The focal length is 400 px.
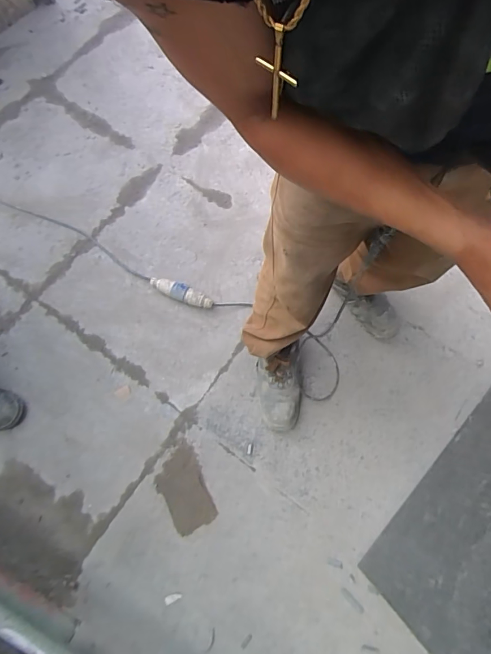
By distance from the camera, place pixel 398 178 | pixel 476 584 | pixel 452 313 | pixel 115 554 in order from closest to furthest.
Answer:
pixel 398 178 < pixel 476 584 < pixel 115 554 < pixel 452 313

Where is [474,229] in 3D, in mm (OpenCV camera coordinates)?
(183, -78, 304)

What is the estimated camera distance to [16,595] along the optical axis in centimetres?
89.5

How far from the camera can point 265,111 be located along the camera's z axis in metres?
0.319

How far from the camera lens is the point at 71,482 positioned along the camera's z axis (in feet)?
3.556

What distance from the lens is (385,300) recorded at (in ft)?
3.631

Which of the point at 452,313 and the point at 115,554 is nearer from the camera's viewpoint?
the point at 115,554

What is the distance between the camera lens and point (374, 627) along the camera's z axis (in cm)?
95.7

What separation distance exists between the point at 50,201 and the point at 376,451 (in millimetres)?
1216

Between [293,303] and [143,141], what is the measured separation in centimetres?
95.3

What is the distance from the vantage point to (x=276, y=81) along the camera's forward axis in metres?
0.226

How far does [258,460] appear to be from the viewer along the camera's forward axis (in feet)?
3.536

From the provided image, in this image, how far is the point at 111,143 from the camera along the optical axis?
132.1 cm

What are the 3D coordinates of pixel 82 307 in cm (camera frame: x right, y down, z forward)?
(-48.5, -6.2, 120.3)

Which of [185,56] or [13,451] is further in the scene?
[13,451]

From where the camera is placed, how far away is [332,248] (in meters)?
0.600

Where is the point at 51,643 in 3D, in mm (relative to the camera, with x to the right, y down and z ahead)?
(-370, 603, 838)

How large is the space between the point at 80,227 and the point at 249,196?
54.5 centimetres

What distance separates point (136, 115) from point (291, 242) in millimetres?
1062

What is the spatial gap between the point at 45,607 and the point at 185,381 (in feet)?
1.803

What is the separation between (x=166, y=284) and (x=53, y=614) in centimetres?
78.2

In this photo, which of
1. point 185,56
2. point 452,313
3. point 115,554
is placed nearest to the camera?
point 185,56

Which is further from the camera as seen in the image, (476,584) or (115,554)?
(115,554)
